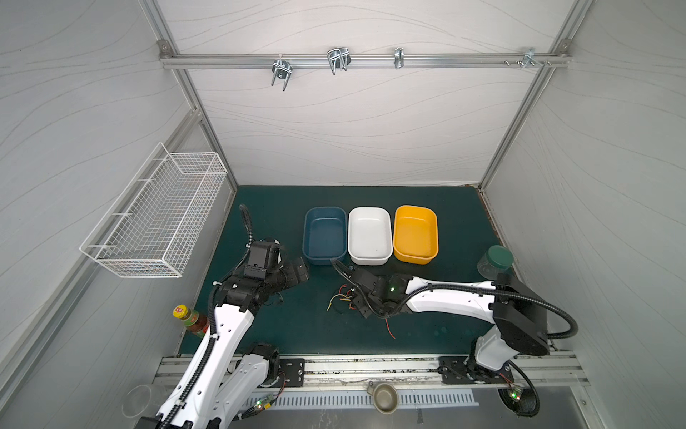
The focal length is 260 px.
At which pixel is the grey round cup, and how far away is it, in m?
(386, 399), 0.704 m
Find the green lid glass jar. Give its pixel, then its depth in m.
(495, 262), 0.867 m
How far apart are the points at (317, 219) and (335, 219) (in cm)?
7.3
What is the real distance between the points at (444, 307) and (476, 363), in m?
0.26
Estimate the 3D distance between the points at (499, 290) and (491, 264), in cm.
46.4
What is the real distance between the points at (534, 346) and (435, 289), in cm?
18.0
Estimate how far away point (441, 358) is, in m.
0.77
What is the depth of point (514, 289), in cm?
46.2
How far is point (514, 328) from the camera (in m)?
0.43
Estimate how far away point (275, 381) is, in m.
0.72
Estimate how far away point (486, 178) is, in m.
1.22
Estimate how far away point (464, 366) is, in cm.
75.4
